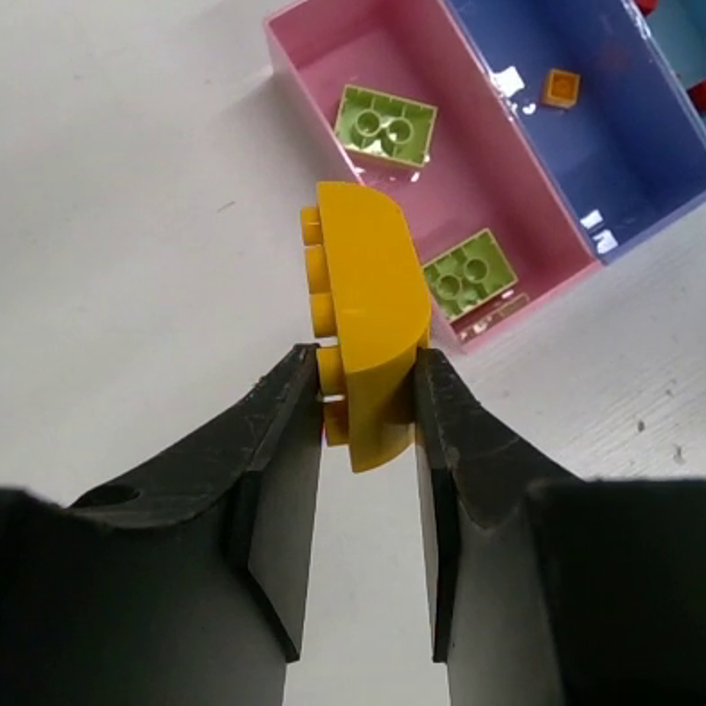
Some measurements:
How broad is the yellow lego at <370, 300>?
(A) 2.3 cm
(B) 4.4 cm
A
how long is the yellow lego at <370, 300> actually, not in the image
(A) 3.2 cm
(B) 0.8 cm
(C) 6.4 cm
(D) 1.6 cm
C
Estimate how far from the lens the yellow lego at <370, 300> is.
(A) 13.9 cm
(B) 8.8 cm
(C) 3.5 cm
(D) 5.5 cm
A
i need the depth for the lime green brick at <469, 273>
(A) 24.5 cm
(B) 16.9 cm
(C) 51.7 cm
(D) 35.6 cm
D
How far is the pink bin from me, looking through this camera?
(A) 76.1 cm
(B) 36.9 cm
B
